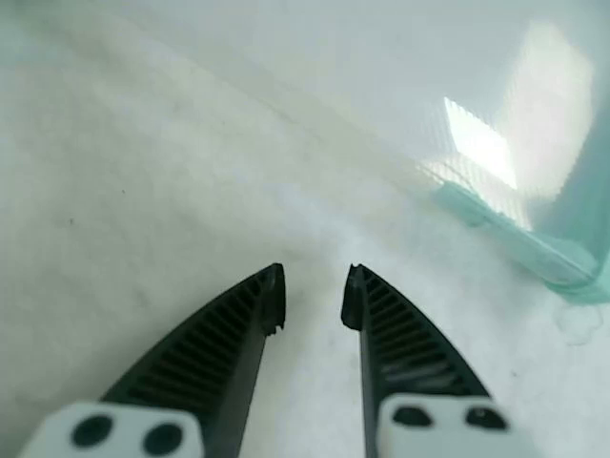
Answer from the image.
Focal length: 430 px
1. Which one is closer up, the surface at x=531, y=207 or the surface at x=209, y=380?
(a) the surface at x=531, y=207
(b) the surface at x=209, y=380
(b) the surface at x=209, y=380
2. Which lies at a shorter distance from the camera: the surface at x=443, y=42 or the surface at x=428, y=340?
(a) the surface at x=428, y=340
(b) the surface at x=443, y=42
(a) the surface at x=428, y=340
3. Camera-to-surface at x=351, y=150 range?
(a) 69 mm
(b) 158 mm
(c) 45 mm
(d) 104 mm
(b) 158 mm
